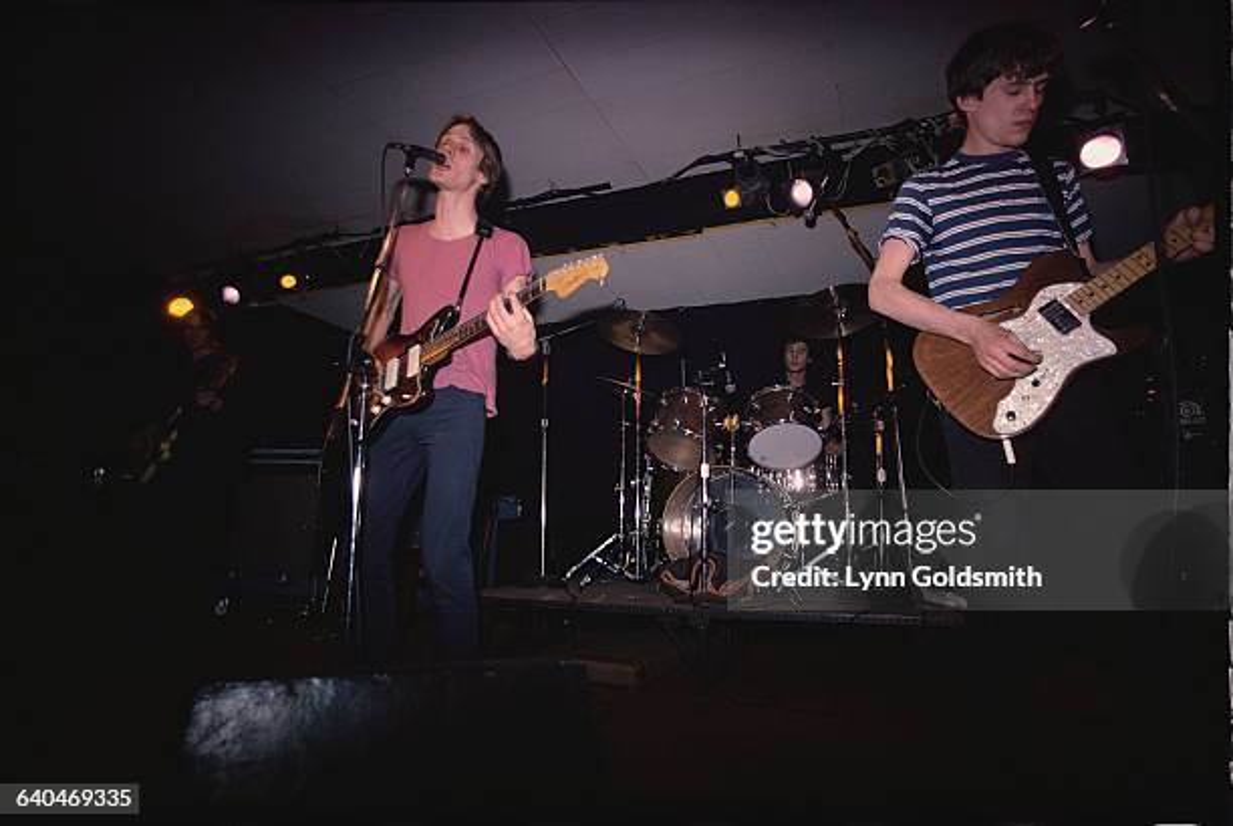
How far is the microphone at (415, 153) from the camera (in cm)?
247.7
